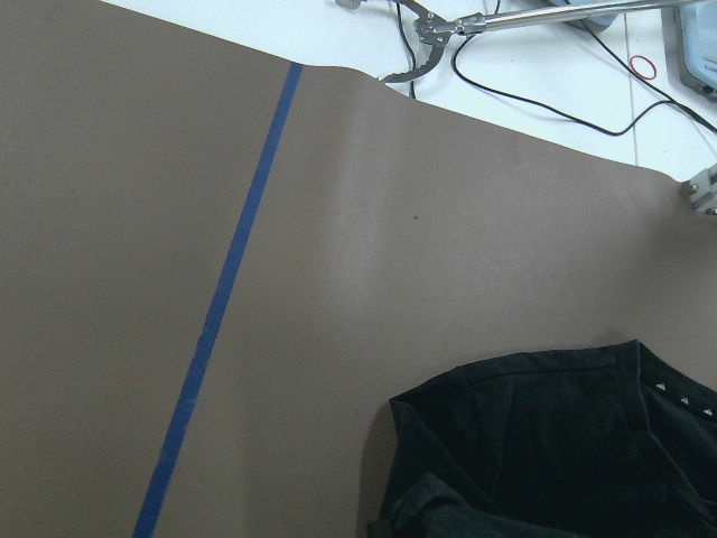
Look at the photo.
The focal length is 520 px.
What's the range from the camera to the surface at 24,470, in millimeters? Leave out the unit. 278
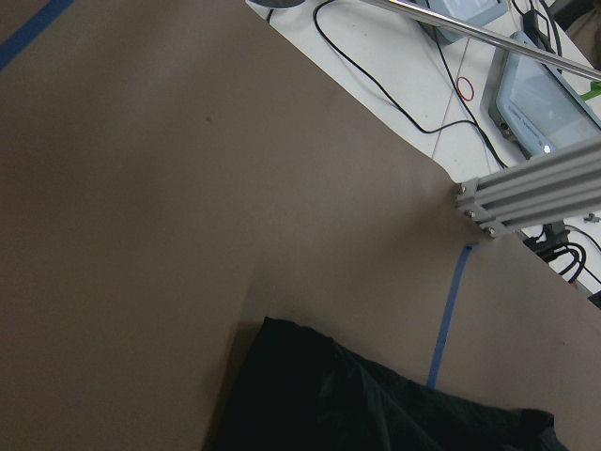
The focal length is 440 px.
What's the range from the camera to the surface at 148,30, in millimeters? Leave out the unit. 315
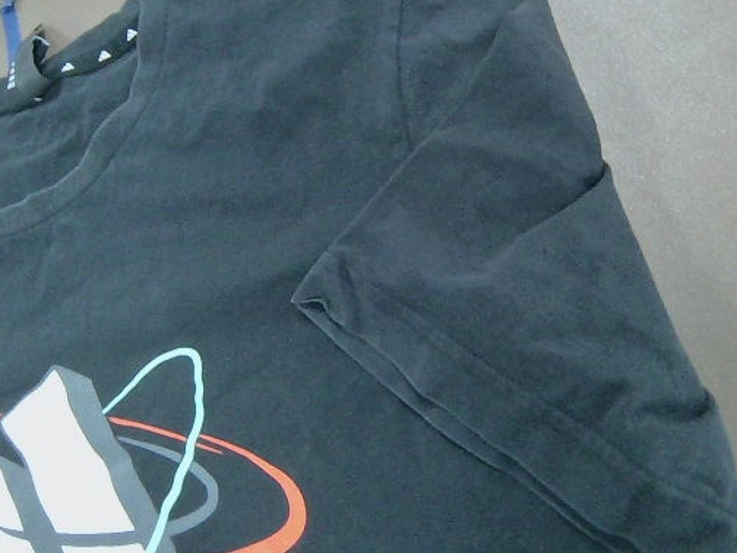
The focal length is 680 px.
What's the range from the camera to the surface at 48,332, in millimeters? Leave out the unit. 331
